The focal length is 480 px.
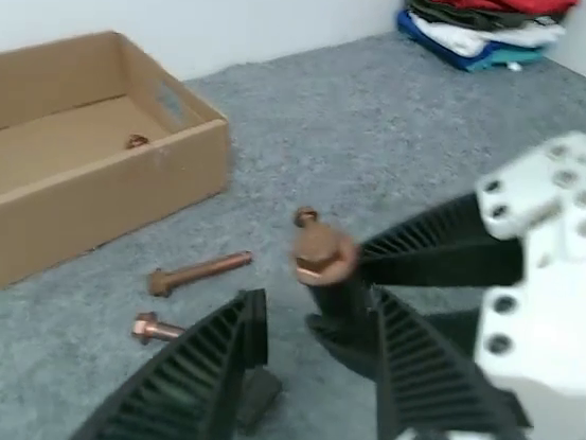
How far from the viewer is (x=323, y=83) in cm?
55.9

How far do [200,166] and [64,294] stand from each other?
5.14 inches

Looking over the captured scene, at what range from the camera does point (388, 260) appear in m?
0.161

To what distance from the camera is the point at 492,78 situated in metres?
0.604

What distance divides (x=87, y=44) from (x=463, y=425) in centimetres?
46.5

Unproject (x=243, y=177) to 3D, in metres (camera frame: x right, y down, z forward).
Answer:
(-0.044, -0.038, 0.425)

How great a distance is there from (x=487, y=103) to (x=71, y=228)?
0.465m

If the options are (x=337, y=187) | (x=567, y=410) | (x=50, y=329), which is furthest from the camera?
(x=337, y=187)

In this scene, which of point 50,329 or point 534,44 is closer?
point 50,329

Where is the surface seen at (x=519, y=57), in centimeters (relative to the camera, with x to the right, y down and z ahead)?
(29.4, -21.0, 62.2)

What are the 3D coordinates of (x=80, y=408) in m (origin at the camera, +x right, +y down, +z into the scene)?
(-0.119, 0.105, 0.268)

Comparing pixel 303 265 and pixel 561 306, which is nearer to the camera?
pixel 561 306

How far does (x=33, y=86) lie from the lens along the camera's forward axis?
17.02 inches

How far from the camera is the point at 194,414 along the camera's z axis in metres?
0.084

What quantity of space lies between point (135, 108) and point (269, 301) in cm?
26.6

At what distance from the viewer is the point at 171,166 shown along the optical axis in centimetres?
34.8

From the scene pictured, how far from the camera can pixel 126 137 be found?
0.447 metres

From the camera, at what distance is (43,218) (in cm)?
30.7

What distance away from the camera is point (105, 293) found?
324 millimetres

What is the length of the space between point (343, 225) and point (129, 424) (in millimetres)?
322

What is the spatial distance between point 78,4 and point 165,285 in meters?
0.294

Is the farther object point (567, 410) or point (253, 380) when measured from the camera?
point (253, 380)

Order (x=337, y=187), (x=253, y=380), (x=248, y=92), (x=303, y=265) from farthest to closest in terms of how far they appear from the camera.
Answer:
(x=248, y=92) → (x=337, y=187) → (x=253, y=380) → (x=303, y=265)
